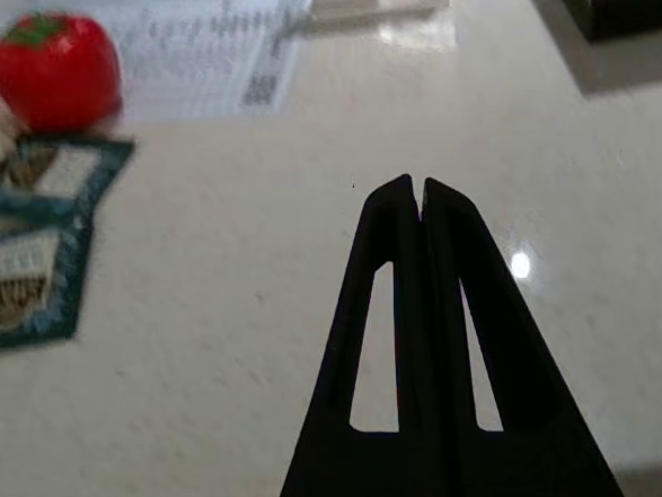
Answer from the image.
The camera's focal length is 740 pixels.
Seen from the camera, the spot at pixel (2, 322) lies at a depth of 33.2 centimetres.
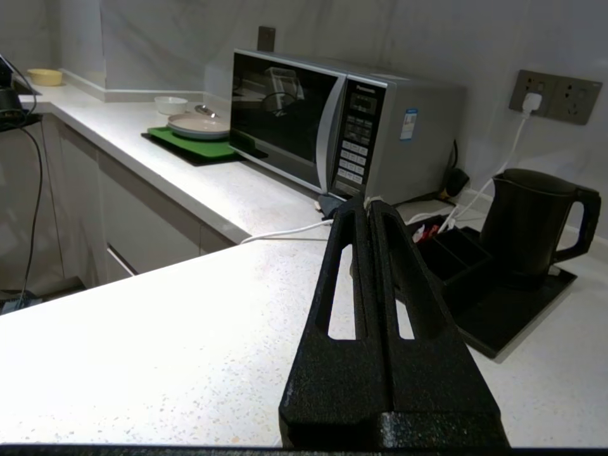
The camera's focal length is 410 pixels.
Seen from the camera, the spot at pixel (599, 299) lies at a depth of 71.0 centimetres.
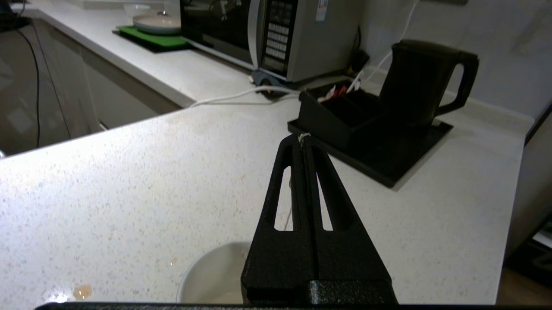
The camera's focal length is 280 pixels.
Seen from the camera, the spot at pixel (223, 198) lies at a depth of 40.1 centimetres.
